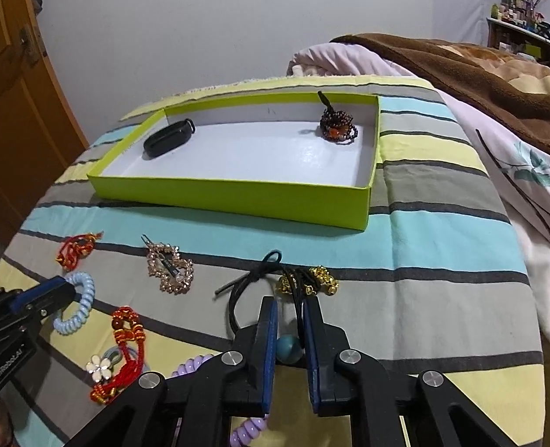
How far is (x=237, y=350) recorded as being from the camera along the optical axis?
0.269 feet

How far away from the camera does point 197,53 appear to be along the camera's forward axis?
1.069 m

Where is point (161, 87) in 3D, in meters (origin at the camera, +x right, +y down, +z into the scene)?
(-0.565, -0.678, 1.133)

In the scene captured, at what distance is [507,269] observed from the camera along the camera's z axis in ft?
0.387

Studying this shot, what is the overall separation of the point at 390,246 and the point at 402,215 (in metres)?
0.026

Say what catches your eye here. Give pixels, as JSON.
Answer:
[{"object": "black cord bracelet", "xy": [296, 289]}]

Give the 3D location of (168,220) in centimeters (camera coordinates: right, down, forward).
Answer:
(-8.7, -0.3, 20.8)

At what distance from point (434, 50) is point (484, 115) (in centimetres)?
30.3

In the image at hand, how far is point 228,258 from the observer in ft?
0.556

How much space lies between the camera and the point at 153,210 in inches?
8.73

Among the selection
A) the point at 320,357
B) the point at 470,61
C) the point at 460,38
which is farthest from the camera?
the point at 460,38

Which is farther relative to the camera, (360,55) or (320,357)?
(360,55)

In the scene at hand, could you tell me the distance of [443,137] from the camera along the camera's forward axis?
0.711 ft

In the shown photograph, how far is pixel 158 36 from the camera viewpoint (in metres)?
0.947

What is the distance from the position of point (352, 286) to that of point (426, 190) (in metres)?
0.095

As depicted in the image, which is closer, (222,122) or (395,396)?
(395,396)

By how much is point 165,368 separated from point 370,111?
274mm

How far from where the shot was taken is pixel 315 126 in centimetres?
26.5
